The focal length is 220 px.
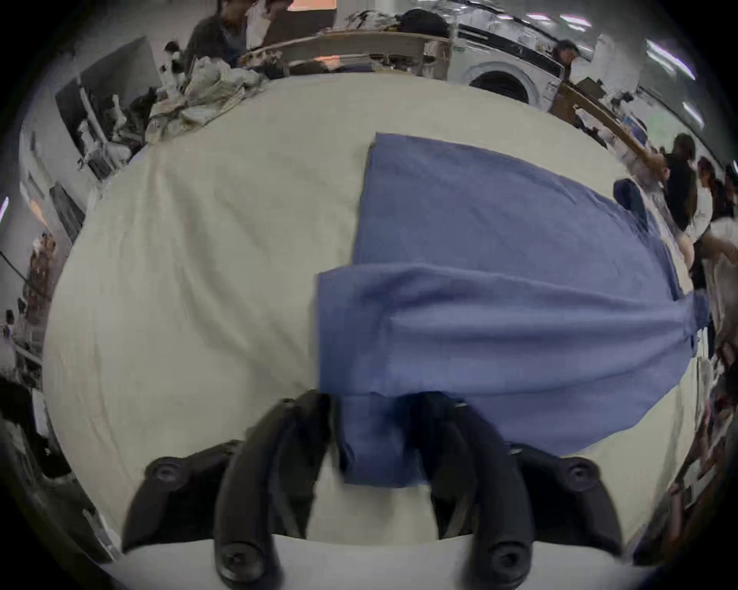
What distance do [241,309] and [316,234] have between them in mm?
70

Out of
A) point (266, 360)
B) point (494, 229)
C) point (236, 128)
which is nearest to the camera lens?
point (266, 360)

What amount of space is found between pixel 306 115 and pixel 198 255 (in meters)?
0.261

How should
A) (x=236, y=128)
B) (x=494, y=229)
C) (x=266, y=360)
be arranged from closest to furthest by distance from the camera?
(x=266, y=360), (x=494, y=229), (x=236, y=128)

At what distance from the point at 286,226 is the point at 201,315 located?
0.290 ft

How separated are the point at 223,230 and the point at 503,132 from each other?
1.317ft

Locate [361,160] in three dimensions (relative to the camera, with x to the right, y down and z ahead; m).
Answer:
(-0.008, -0.132, 0.187)

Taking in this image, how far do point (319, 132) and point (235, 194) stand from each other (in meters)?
0.129

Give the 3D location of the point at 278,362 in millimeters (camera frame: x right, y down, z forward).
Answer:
(-52, 38, 115)

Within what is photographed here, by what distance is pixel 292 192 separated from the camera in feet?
0.533

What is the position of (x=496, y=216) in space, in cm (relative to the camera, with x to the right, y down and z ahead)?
(12.5, -7.9, 18.4)

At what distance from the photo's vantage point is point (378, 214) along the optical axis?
17.0 cm

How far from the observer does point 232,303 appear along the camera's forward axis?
4.90 inches

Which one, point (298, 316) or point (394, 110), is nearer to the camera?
point (298, 316)

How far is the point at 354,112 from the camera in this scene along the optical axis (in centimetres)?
24.1

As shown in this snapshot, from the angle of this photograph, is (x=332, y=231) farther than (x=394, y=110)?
No

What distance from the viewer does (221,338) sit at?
117 mm

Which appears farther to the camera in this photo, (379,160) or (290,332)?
(379,160)

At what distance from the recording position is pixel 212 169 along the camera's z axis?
0.190m

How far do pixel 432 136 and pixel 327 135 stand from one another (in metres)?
0.124

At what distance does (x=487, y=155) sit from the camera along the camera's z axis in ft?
0.692

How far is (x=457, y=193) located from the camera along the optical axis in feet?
0.634

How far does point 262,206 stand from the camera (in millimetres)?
157
